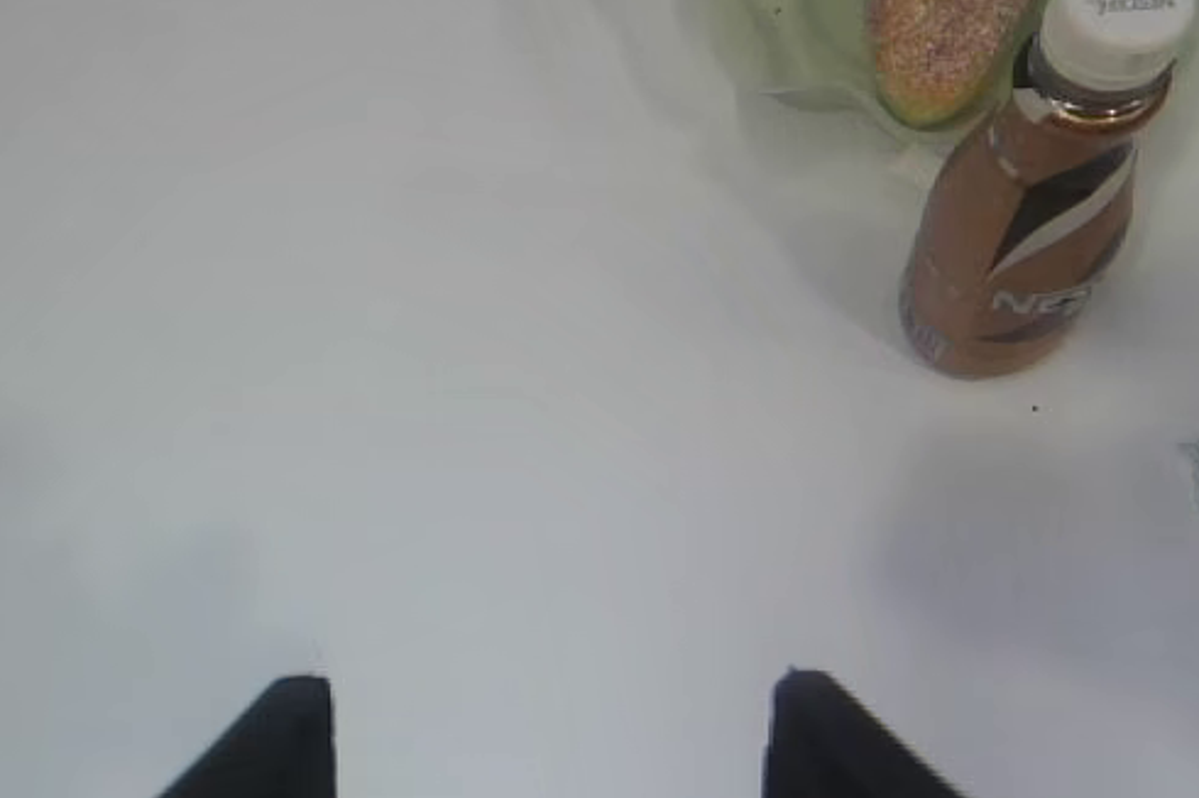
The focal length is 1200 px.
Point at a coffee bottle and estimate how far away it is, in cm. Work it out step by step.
Position in the image: (1026, 219)
Opposite edges: (983, 120), (1132, 211)
Size in pixels = sqrt((1132 - 983)**2 + (211 - 120)**2) = 175 px
Real size ~ 5.2 cm
Distance from the camera = focal length * real size / size in pixels = 1200 * 5.2 / 175 = 35.7 cm
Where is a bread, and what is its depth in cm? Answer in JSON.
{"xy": [945, 18], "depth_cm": 42.5}
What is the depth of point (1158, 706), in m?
0.377
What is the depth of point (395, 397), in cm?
45.2
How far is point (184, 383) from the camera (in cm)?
46.6
